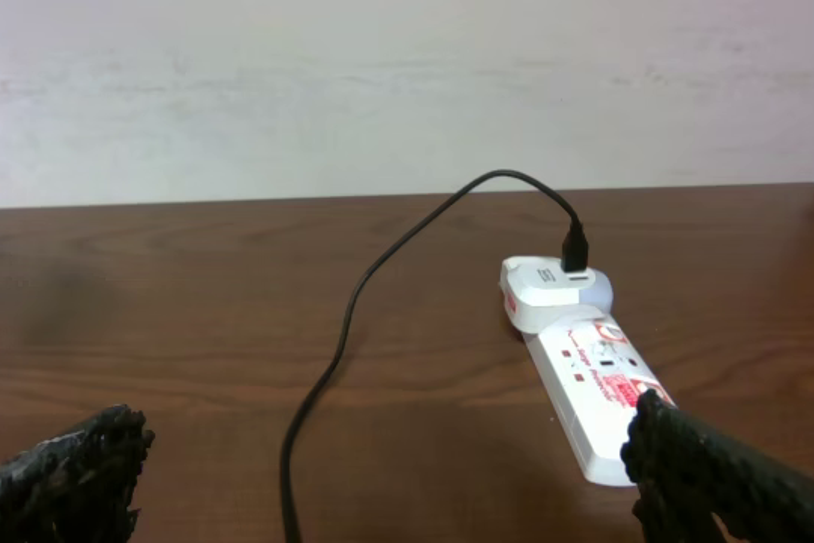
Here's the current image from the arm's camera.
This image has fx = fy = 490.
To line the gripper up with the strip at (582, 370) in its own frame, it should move 13 cm to the right and 11 cm down.
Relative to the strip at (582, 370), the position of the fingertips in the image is lower.
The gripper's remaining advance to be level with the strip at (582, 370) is 18 cm.
